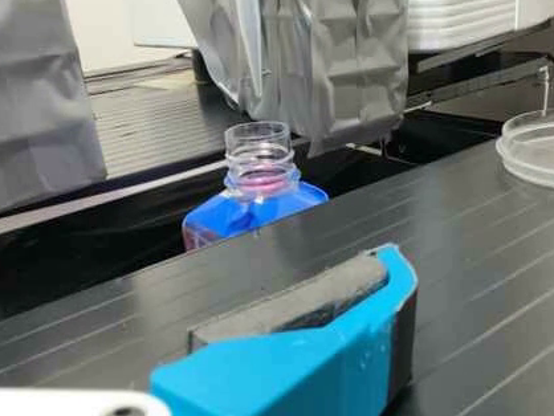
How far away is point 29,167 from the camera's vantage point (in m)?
0.328

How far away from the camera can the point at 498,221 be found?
0.817ft

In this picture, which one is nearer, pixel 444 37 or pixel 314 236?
pixel 314 236

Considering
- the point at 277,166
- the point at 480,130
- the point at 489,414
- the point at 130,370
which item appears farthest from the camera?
the point at 480,130

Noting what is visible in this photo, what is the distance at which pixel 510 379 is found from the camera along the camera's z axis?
0.505ft

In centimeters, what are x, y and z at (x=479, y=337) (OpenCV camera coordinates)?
(6.2, 4.0, 17.3)

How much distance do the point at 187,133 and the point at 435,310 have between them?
318 mm

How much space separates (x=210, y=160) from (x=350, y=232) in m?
0.171

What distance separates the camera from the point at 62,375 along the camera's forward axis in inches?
7.22

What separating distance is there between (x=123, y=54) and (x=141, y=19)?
373mm

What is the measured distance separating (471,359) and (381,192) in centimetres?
14.3

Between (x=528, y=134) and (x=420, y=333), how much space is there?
0.207 metres

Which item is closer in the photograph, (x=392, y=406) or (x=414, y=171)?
(x=392, y=406)

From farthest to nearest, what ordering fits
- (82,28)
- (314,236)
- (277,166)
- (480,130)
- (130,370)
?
(82,28) → (480,130) → (277,166) → (314,236) → (130,370)

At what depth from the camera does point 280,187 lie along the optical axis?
304 mm

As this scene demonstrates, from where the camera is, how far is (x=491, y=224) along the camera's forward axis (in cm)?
24.7

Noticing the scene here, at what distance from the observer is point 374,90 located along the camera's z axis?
41.9 centimetres

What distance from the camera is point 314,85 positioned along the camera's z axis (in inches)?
15.20

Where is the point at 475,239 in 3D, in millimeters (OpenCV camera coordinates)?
(83, 13, 235)

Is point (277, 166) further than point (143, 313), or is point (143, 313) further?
point (277, 166)

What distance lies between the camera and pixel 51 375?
0.604 feet

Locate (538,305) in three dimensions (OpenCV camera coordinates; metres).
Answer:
(0.086, 0.032, 0.185)

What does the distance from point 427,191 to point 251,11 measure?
0.669 feet
